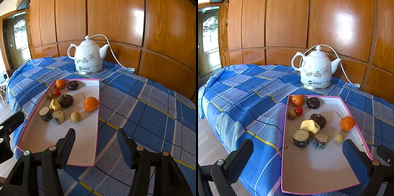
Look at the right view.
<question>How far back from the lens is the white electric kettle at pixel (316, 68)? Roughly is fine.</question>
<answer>43 centimeters</answer>
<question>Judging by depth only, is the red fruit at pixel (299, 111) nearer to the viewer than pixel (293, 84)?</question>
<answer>yes</answer>
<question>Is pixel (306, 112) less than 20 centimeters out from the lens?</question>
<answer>no</answer>
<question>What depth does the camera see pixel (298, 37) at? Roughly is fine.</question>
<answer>62 centimeters</answer>
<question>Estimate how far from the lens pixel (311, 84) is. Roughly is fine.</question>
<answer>47 centimeters</answer>
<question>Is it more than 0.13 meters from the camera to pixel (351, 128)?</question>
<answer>yes</answer>
